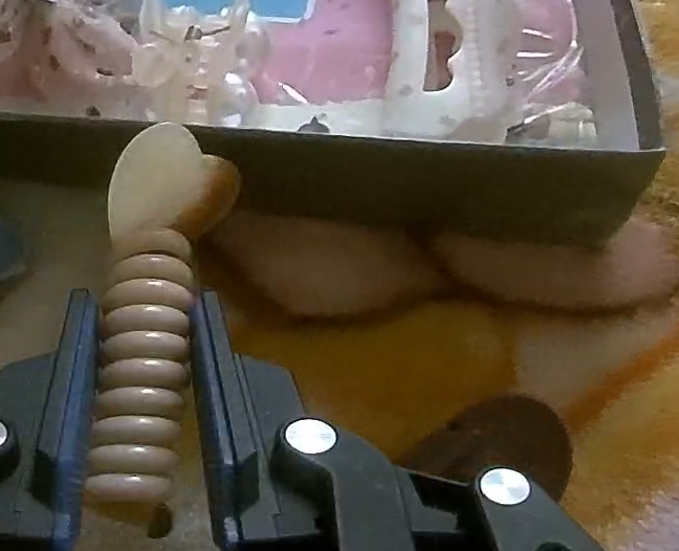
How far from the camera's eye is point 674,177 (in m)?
0.174

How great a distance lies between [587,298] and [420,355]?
47 mm

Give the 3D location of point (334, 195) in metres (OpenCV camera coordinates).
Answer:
(-0.001, -0.019, 0.155)

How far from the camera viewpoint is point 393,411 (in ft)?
0.482

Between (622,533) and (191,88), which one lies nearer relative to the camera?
(622,533)

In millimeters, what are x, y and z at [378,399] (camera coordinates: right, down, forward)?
(10, 29, 148)

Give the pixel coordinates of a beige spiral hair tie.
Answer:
[145, 356]

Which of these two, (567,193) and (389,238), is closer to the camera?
(567,193)

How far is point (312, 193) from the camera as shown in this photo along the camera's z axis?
0.155 m

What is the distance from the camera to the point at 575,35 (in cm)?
19.4

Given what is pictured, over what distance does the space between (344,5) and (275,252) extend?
94 millimetres

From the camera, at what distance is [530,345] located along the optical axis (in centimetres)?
15.5

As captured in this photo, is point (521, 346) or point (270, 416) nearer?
point (270, 416)

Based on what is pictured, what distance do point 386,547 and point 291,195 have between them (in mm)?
105

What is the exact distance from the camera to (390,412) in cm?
14.7

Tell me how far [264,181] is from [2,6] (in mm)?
97

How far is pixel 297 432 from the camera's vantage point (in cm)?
8.4

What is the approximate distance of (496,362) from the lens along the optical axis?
0.153 meters
